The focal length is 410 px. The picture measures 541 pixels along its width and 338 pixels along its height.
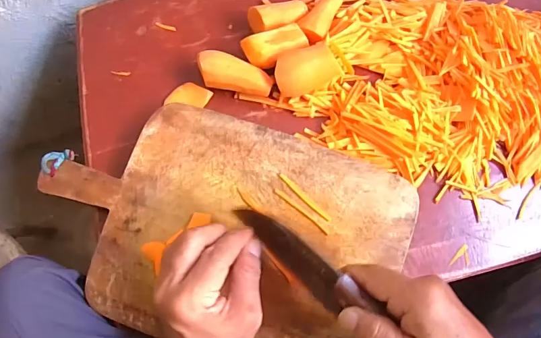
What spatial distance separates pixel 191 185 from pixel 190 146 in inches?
1.61

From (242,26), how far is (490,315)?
461 mm

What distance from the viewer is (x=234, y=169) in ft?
1.351

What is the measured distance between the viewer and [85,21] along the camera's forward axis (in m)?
0.491

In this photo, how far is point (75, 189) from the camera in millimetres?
400

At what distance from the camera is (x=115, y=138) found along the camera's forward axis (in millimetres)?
449

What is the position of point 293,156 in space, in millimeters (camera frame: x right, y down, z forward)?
(23, -13, 418)

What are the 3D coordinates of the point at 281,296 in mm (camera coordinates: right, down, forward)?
(10, 121, 378)

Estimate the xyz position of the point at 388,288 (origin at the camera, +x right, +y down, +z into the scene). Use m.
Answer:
(0.083, 0.081, 0.272)

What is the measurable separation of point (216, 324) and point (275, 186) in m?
0.164

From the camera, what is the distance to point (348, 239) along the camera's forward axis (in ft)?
1.298

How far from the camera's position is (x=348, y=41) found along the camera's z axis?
463 mm

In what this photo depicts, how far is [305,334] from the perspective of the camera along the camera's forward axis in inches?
14.47

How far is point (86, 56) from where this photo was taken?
0.475 metres

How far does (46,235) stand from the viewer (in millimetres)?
779
